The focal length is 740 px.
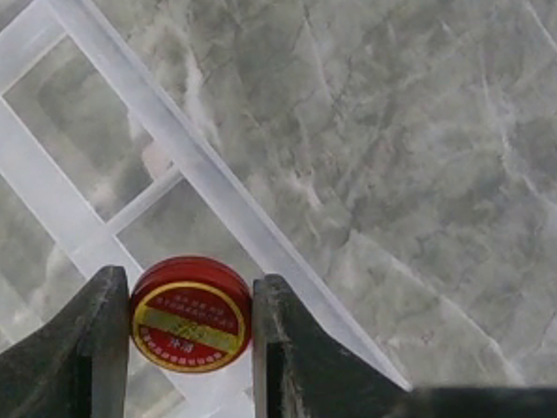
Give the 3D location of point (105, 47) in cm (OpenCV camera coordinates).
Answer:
(-4.2, -3.9, 17.5)

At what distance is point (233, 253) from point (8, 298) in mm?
61

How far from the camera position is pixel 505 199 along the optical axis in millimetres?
173

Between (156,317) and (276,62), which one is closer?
(156,317)

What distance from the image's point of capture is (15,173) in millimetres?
182

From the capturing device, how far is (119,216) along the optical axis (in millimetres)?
181

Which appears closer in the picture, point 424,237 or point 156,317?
point 156,317

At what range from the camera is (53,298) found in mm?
186

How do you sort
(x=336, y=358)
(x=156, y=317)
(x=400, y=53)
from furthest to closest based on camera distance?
(x=400, y=53)
(x=156, y=317)
(x=336, y=358)

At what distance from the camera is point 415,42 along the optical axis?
16.9cm

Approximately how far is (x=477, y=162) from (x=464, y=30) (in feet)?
0.098

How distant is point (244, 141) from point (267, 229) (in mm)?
22

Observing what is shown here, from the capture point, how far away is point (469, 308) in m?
0.177

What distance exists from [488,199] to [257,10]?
0.226 ft

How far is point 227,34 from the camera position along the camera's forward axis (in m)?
0.173

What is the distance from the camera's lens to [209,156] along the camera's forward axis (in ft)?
0.581

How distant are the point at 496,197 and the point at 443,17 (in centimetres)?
4.3

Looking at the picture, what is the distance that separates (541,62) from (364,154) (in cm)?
4.4

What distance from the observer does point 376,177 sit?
0.573 feet

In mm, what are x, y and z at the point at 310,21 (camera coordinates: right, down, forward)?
(7, -43, 171)

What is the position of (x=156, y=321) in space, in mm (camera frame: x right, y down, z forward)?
(-24, 22, 141)

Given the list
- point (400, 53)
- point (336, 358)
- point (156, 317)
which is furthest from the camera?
point (400, 53)

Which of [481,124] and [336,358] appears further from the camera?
[481,124]
